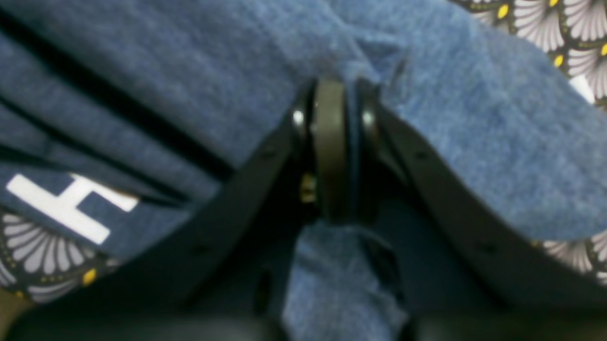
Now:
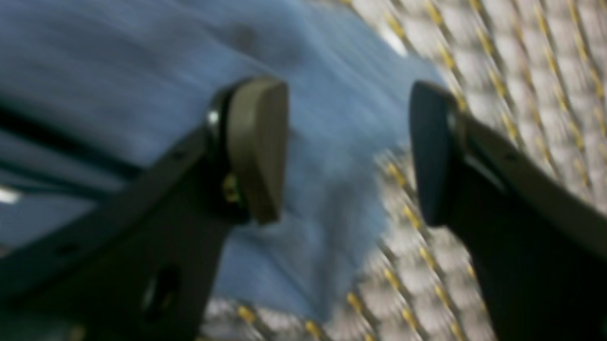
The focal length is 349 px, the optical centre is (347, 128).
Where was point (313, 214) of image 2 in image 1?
hidden
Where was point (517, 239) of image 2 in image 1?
on the gripper
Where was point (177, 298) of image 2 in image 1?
on the gripper
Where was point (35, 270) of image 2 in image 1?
on the gripper
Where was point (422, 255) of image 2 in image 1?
hidden
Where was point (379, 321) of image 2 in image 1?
out of view
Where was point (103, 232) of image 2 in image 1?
on the gripper
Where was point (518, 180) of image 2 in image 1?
on the gripper
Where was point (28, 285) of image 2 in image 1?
on the gripper
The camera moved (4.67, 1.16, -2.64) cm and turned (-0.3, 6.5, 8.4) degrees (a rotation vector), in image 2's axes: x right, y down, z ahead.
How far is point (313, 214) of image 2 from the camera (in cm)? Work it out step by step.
Match in image 1: hidden, so can't triangulate
Depth ≈ 18.5 cm
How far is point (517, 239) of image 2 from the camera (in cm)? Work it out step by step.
Match in image 1: it moves with the camera, so can't triangulate
Depth ≈ 6.8 cm
